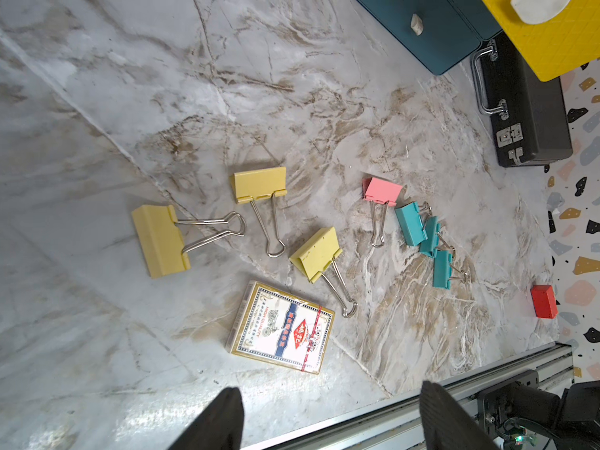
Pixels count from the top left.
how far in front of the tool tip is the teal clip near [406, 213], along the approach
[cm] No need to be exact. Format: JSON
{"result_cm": 26}
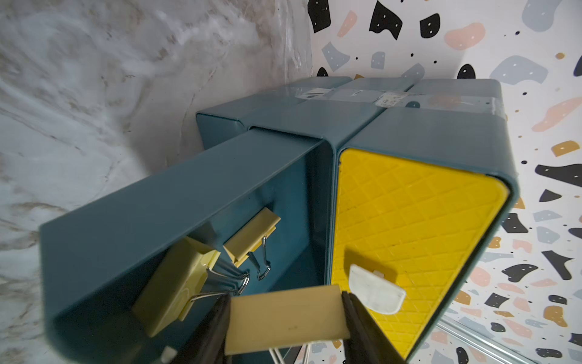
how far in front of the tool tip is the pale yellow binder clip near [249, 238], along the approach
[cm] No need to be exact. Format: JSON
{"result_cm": 8}
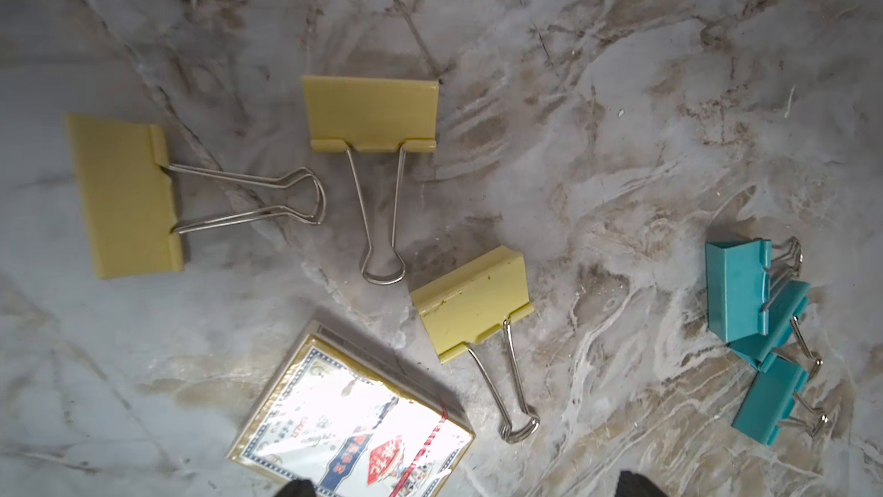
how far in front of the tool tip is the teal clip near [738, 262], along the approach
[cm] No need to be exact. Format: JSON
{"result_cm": 12}
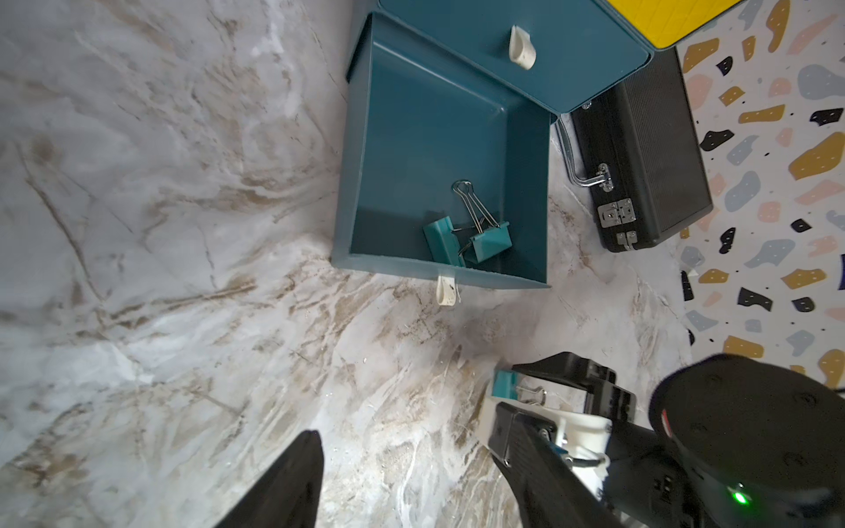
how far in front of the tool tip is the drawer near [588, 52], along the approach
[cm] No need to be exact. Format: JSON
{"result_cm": 18}
